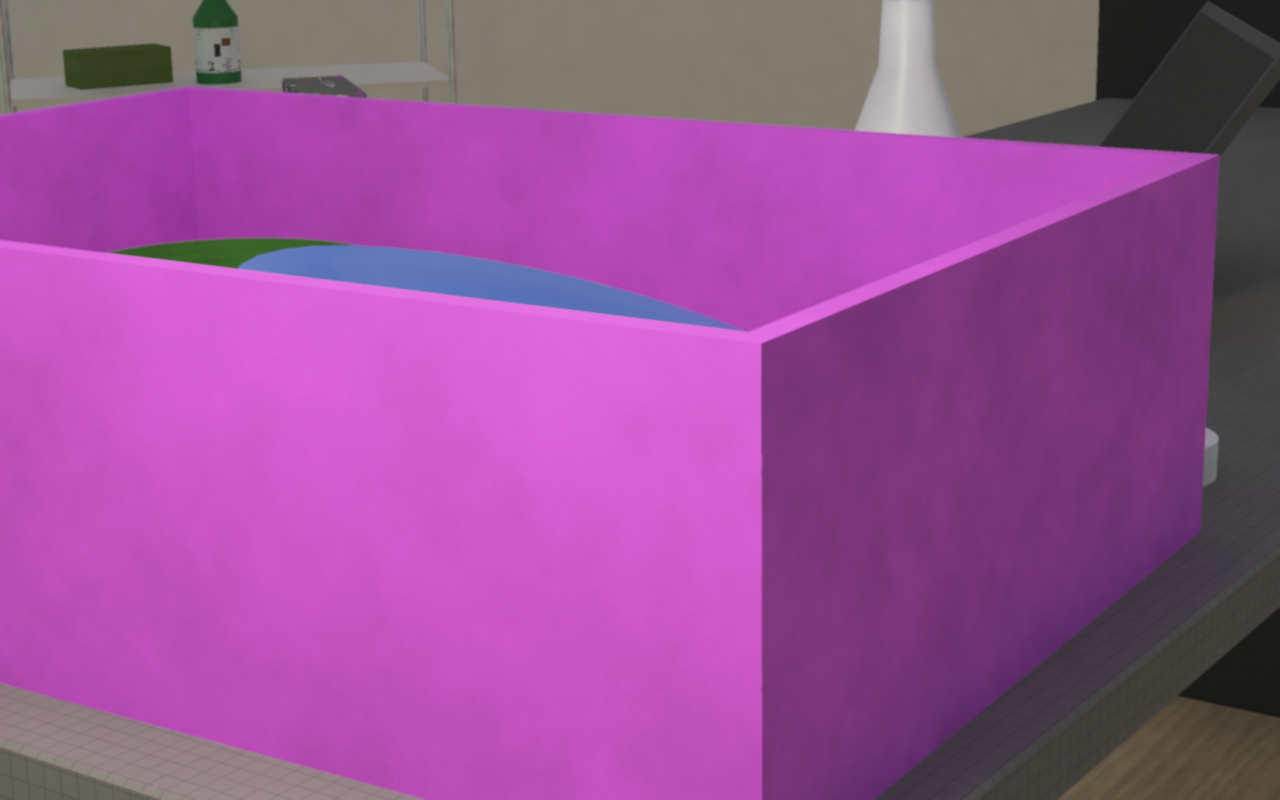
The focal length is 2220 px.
I'd like to know which is nearer the camera: the spot at <1065, 380> or the spot at <599, 693>. The spot at <599, 693>.
What's the camera's distance to the spot at <497, 779>? ~0.716 m.
distance from the spot at <566, 764> to the spot at <599, 693>? ~0.030 m.
What's the distance to the spot at <208, 661> from the camera position? ~0.777 m.
How far would I have to move to get from the spot at <513, 591> to the spot at <1065, 380> in a straight line? ~0.250 m.
From where this photo was taken, how far away is the spot at <566, 764>? ~0.699 m.
how about the spot at <513, 591>, is it farther than 0.4 m from the camera Yep.
How far does the spot at <319, 48> sit from the spot at <497, 779>? ~3.601 m.
